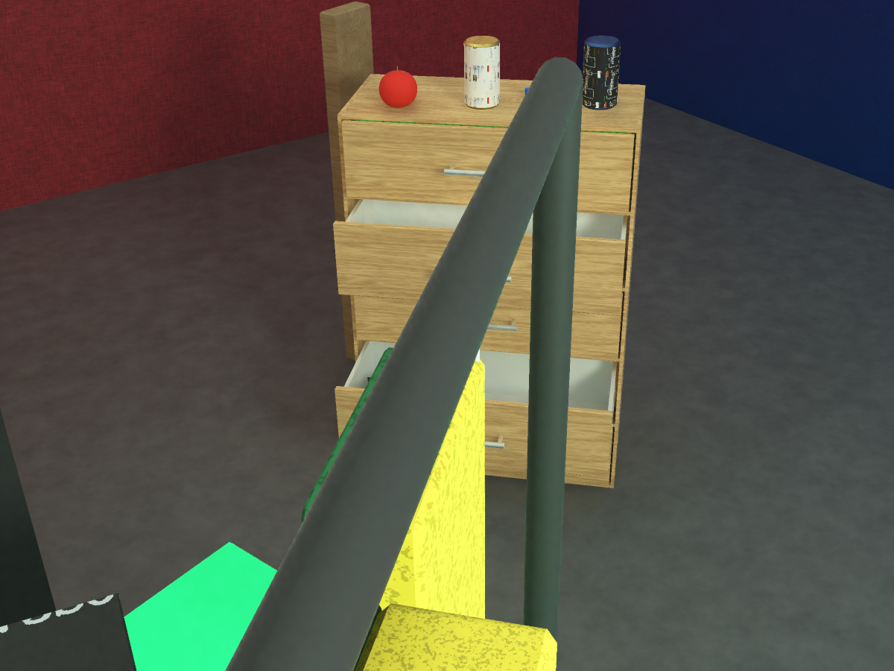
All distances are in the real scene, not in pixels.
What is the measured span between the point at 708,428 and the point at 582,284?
717mm

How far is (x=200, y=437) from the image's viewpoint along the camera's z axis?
8.262ft

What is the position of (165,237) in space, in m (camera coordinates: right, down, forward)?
(-0.894, -0.311, 3.449)

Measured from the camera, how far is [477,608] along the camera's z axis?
0.327 metres

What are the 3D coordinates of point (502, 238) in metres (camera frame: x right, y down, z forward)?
(0.014, -0.025, 0.278)

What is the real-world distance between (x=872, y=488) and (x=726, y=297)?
0.861 metres

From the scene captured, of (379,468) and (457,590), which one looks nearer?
(379,468)

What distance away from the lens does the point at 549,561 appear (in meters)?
0.520

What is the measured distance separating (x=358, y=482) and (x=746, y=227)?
3401mm

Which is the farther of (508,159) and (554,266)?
(554,266)

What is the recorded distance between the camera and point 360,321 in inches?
87.48

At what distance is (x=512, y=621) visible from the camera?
2003 mm

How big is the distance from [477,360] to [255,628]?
140mm

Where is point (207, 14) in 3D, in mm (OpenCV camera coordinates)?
(-833, -1115, 3774)

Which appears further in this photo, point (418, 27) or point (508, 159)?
point (418, 27)

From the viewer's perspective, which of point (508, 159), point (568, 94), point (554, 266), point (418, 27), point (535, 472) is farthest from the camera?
point (418, 27)

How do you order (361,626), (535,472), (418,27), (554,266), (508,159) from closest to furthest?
1. (361,626)
2. (508,159)
3. (554,266)
4. (535,472)
5. (418,27)

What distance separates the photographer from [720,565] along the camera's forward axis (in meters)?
2.120

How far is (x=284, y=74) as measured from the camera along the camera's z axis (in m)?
4.036

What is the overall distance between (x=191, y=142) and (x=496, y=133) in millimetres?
2250

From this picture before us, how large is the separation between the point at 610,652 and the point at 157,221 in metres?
2.243

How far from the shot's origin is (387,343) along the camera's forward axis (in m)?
2.333

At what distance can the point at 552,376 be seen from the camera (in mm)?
466
